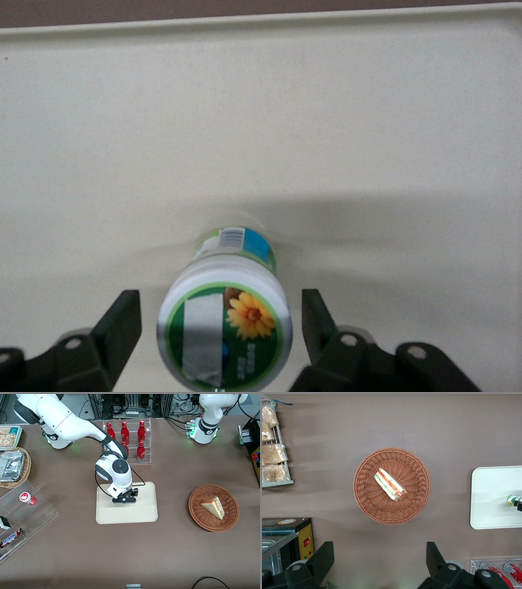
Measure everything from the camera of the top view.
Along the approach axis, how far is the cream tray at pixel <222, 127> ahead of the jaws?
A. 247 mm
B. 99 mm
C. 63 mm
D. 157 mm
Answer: C.
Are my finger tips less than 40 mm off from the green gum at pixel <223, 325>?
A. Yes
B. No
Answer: A.
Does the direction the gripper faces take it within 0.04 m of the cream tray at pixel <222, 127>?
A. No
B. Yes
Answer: A.
